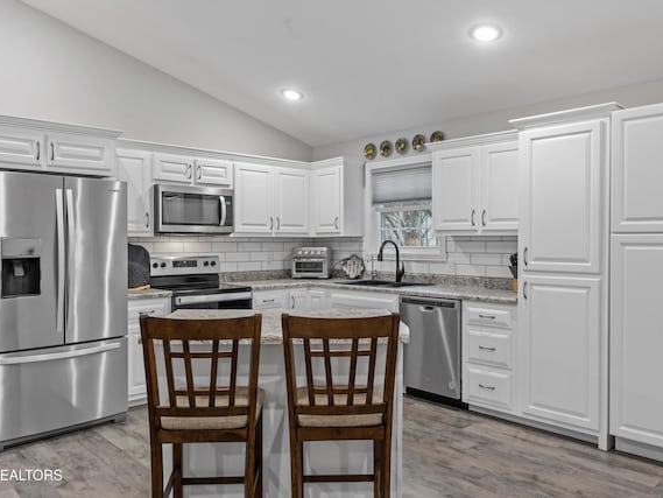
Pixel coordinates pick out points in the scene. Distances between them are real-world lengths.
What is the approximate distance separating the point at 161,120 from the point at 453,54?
8.96 feet

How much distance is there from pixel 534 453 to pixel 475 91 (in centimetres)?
272

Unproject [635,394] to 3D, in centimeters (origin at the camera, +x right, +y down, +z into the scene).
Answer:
(184, 88, 321)

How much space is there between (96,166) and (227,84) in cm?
161

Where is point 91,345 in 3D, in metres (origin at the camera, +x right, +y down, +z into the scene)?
(-1.68, 0.68, 3.71)

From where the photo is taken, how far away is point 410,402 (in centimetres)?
426

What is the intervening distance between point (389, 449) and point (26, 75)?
3998 millimetres

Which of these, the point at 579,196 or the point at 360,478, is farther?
the point at 579,196

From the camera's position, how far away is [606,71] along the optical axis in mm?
3672

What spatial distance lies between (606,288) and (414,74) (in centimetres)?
213

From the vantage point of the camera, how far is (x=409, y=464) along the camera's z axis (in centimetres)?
309

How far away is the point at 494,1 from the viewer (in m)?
3.14

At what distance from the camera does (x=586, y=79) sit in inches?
150

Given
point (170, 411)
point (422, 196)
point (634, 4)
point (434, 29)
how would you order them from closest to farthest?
point (170, 411), point (634, 4), point (434, 29), point (422, 196)

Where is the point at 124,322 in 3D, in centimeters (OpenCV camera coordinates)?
(-152, 54, 389)

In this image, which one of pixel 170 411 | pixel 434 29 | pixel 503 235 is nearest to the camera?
pixel 170 411

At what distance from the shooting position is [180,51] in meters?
4.51

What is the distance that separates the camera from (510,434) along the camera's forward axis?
362 centimetres

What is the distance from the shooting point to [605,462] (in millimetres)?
3152

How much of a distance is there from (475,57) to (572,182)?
1.13 meters

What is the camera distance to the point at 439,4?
10.8ft

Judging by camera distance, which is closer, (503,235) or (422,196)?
(503,235)
